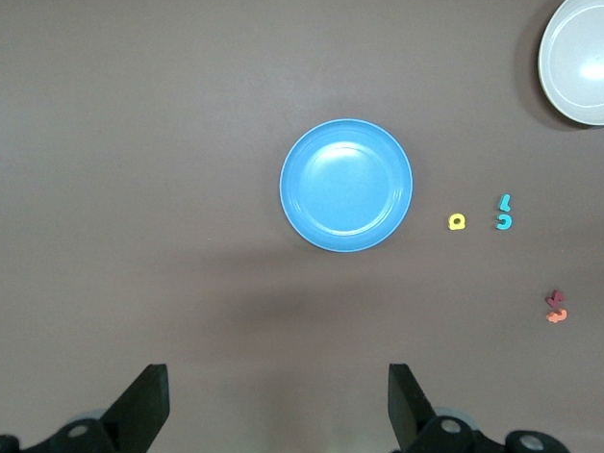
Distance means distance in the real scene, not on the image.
Measured point to point, the point at (481, 70) and the point at (425, 214) are 22.8 cm apart.
Of the point at (552, 321) and the point at (24, 12), the camera is closer to the point at (24, 12).
From where the picture was taken, the point at (422, 188) is about 57.9 cm away.
The estimated depth of the point at (60, 252) from the camera is 58.5 cm.
The point at (425, 214) appears at a camera distance of 58.6 cm.
The point at (24, 12) and the point at (60, 252) sit about 34.8 cm from each other.
